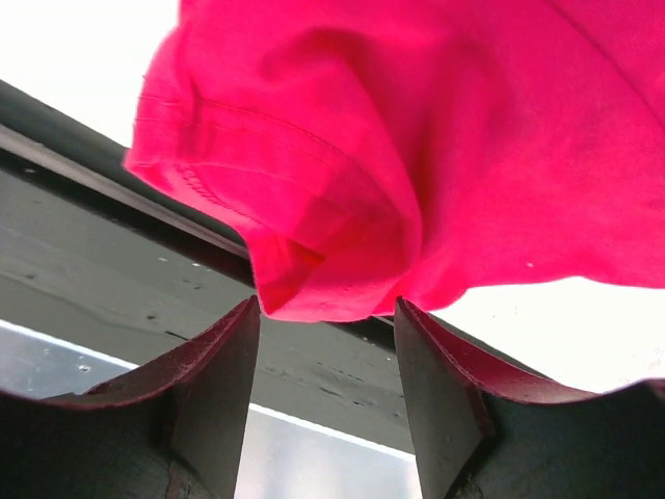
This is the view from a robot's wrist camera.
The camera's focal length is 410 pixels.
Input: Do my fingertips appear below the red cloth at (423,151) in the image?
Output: Yes.
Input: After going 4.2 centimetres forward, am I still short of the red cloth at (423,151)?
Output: No.
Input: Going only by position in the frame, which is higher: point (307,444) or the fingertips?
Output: The fingertips.
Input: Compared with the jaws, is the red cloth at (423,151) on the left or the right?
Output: Right.
